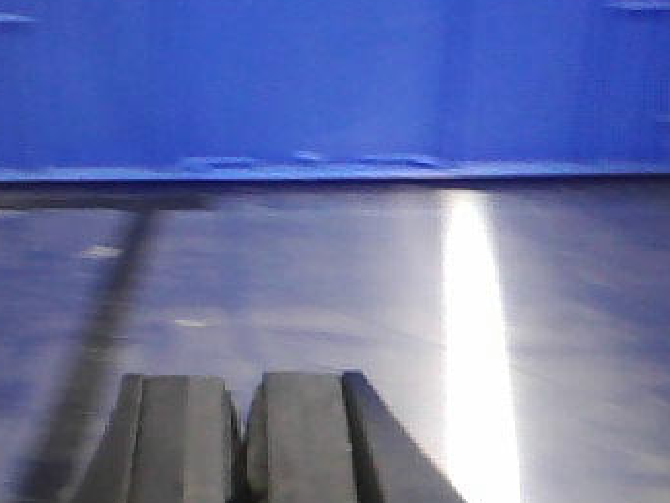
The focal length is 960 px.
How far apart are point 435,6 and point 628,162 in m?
0.123

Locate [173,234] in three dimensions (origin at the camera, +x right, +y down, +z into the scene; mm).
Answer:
(-71, -7, 418)

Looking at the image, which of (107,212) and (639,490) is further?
(107,212)

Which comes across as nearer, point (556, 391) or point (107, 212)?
point (556, 391)

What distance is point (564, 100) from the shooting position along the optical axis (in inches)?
18.50

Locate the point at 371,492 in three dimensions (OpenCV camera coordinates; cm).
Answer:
(0.3, 2.2, 8.9)

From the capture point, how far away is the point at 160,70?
0.450 metres

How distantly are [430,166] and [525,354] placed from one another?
0.539ft

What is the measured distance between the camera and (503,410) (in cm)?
30.1

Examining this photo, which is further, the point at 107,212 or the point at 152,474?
the point at 107,212

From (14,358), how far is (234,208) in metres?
0.151

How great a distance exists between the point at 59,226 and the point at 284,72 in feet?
0.423

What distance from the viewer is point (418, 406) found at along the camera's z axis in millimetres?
301

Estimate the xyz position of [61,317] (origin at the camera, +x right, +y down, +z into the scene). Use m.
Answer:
(-0.100, 0.025, 0.347)

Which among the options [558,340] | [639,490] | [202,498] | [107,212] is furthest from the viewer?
[107,212]

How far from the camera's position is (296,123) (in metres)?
0.465

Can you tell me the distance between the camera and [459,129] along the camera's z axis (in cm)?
47.2

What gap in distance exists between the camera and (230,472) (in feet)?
0.300

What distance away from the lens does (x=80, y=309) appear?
1.156 feet

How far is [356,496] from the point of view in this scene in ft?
0.302

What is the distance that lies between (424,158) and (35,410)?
9.78 inches

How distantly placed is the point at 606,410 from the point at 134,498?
0.240 meters

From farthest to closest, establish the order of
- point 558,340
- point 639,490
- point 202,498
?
point 558,340 → point 639,490 → point 202,498
